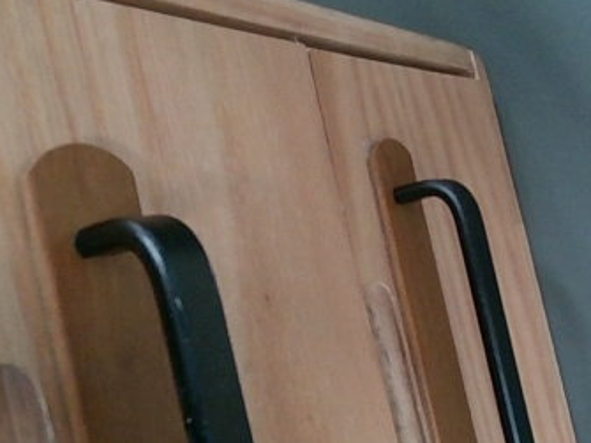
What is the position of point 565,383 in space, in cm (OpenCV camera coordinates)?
(15.3, 9.2, 36.7)

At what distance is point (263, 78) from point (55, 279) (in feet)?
0.319

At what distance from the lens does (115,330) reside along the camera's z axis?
6.21 inches

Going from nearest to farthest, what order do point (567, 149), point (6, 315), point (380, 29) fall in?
point (6, 315)
point (380, 29)
point (567, 149)

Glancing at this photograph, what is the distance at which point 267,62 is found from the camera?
0.222m

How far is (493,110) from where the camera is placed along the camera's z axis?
368mm

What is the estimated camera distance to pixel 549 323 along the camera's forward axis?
37.0cm

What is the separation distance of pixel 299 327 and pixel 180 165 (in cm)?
6.0

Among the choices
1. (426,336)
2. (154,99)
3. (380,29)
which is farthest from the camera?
(380,29)

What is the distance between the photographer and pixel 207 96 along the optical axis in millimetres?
199

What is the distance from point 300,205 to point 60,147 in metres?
0.080

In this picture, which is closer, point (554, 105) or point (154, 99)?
point (154, 99)

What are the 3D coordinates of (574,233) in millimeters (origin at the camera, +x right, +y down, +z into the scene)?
(153, 7, 357)

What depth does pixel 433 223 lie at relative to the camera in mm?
276

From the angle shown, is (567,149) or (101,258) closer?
(101,258)

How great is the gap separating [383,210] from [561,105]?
0.531 feet

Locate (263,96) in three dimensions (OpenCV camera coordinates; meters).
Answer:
(-0.009, -0.039, 0.218)

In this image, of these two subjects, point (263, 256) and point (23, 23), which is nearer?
point (23, 23)

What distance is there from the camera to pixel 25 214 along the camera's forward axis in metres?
0.153

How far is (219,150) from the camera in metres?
0.198

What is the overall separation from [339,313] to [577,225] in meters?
0.195

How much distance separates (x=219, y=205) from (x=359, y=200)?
0.224 ft

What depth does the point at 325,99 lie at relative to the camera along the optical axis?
0.798 feet
